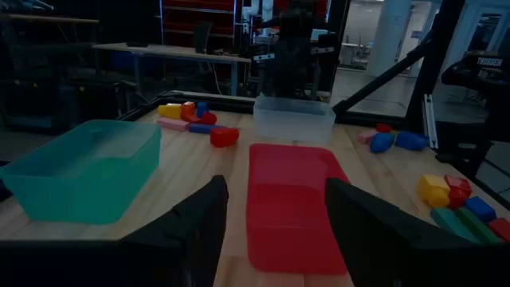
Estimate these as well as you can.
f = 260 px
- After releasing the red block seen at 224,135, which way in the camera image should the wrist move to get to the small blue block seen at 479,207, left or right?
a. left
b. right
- b
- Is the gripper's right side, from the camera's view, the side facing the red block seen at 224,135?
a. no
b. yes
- a
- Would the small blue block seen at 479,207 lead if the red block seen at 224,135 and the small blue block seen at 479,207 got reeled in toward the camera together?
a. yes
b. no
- a
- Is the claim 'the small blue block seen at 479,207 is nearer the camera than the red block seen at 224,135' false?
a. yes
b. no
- b
